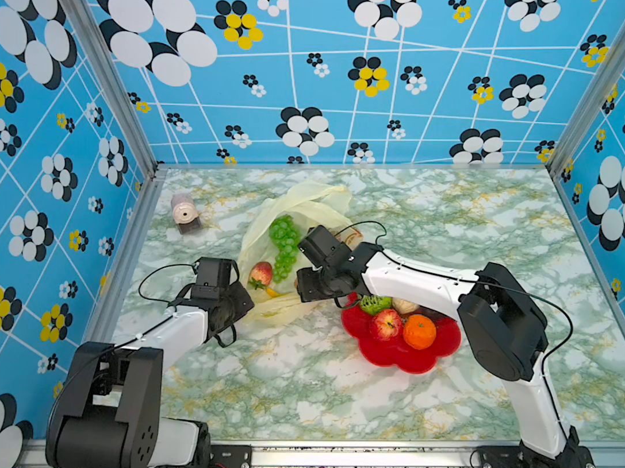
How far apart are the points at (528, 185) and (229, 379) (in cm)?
92.1
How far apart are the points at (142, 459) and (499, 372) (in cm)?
43.6
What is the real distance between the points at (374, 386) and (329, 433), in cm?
12.5
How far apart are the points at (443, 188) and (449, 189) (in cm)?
1.9
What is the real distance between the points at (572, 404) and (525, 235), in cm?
40.1
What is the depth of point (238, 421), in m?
0.81
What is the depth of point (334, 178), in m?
1.21
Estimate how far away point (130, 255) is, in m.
1.06
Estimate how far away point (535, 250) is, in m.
1.05
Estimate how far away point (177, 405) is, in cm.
82.2
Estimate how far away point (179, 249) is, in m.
1.05
